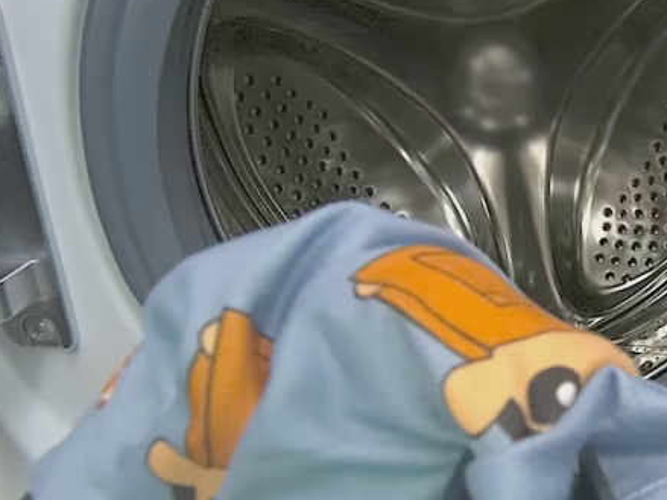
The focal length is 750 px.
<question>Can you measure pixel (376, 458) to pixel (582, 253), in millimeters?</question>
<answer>approx 555 mm</answer>
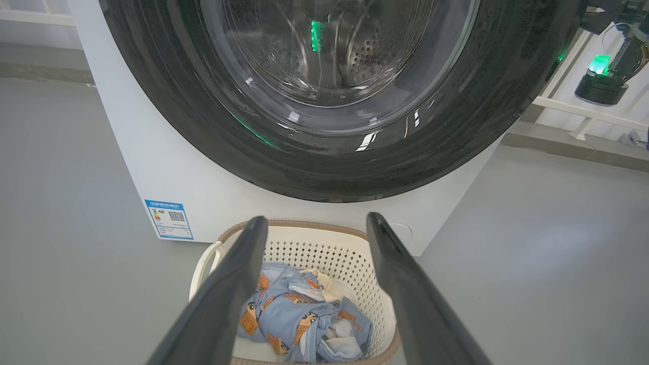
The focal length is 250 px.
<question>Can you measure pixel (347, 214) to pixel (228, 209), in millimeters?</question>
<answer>approx 218 mm</answer>
